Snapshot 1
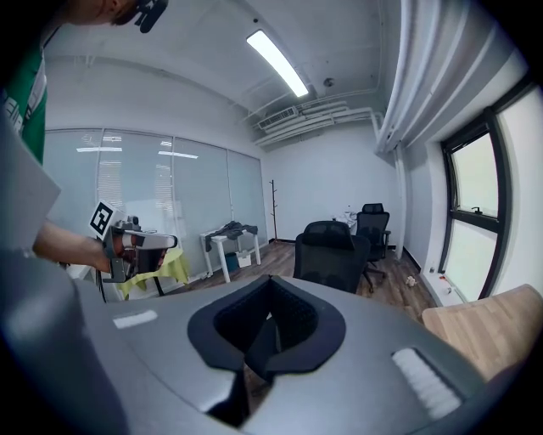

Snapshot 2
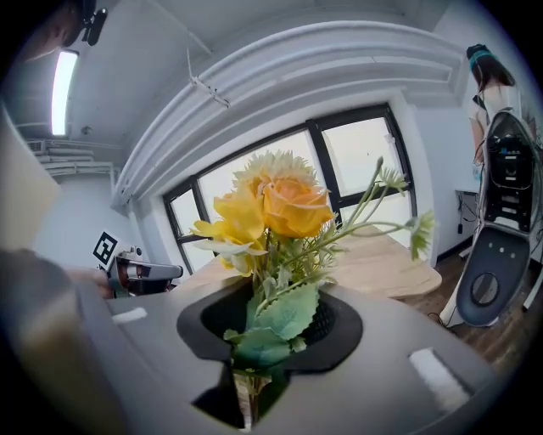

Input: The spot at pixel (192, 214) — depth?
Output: 1.88 m
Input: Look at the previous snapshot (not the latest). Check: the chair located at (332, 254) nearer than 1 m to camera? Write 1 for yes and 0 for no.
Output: 1
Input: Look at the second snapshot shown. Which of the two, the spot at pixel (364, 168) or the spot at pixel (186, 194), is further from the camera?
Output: the spot at pixel (186, 194)
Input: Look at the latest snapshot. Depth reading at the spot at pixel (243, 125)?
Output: 1.06 m
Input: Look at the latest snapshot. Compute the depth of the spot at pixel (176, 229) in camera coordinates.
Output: 2.02 m
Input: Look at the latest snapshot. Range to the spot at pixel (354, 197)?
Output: 1.14 m
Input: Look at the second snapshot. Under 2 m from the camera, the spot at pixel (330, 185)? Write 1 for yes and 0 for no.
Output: 1
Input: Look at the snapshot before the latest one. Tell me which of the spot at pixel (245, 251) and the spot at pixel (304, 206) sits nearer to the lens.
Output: the spot at pixel (245, 251)
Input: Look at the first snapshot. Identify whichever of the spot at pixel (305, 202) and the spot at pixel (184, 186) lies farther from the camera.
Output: the spot at pixel (305, 202)
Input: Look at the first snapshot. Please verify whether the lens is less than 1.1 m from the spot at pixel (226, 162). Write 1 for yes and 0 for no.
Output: 0
